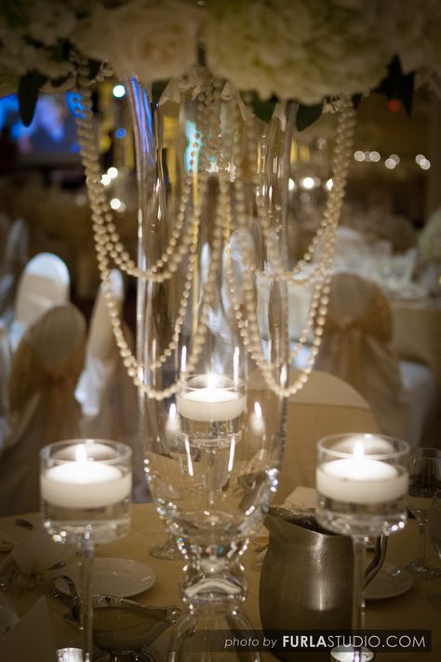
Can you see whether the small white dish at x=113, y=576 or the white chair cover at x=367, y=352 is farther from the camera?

white chair cover

